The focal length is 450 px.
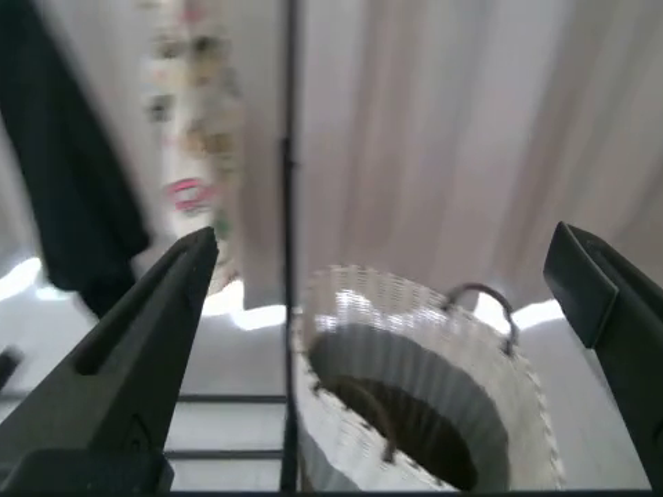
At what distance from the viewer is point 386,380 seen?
998 mm

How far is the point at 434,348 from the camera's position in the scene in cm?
88.0

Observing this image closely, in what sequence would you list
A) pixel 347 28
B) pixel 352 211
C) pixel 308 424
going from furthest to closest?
pixel 352 211 → pixel 347 28 → pixel 308 424

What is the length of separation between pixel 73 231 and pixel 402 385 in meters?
0.705

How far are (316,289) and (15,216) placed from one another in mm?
1032

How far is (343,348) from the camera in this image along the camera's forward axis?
0.964 metres

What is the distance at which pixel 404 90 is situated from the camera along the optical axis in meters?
1.081

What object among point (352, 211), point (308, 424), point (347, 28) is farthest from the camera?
point (352, 211)

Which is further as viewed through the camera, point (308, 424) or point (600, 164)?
point (600, 164)

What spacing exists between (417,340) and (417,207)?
0.523 meters

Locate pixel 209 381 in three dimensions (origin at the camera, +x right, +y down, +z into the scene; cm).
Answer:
(-31.4, 34.4, 116.1)

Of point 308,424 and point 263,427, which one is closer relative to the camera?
point 308,424

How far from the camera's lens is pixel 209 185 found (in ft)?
1.774

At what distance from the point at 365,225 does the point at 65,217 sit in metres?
0.879

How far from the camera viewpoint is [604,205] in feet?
4.041

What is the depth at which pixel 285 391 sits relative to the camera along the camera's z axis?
115.7 cm

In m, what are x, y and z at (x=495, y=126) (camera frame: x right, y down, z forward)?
(0.422, -0.314, 1.122)

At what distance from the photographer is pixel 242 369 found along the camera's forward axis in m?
1.197

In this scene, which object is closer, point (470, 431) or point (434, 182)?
point (470, 431)

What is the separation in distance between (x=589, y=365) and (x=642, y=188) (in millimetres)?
527

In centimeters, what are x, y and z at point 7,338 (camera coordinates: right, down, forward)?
(-85.5, 24.0, 119.8)

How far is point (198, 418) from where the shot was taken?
1078 millimetres

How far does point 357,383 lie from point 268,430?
0.258 m
